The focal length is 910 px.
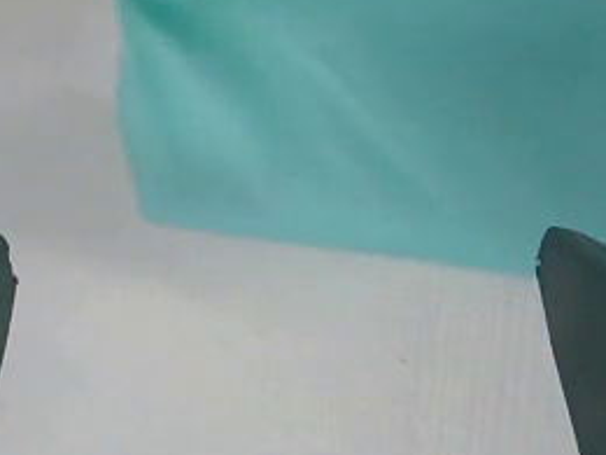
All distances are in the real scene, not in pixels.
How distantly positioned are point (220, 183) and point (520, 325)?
0.409ft

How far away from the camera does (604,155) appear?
10.40 inches

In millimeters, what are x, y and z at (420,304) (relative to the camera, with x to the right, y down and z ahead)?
(41, 26, 322)

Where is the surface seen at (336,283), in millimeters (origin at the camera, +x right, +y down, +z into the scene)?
(12, 20, 341)

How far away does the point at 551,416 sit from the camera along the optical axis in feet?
0.995

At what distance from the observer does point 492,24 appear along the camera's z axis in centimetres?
27.2

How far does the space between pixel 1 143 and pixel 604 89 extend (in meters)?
0.292

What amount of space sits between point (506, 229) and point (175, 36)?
0.146 meters

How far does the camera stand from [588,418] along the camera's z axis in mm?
133

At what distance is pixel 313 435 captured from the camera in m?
0.363

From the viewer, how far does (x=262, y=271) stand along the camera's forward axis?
1.180ft

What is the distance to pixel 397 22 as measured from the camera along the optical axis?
0.953 ft

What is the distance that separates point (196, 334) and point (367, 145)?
126mm

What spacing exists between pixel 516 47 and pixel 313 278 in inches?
4.77

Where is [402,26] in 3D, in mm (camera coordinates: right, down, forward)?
(32, -65, 290)

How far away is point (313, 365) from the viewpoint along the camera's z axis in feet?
1.166

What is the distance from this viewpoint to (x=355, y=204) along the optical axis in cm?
31.6

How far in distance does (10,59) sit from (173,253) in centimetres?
12.6
